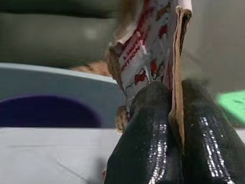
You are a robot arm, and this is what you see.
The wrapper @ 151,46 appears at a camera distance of 16.1 centimetres.
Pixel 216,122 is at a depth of 6.6 centimetres.
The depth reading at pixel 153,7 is 16.1 centimetres.
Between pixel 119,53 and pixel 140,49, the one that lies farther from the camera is pixel 119,53.
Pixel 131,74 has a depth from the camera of 18.1 centimetres.
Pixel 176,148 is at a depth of 6.5 centimetres.
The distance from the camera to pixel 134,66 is 17.9 centimetres.
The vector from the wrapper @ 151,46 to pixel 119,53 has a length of 4.4 centimetres.
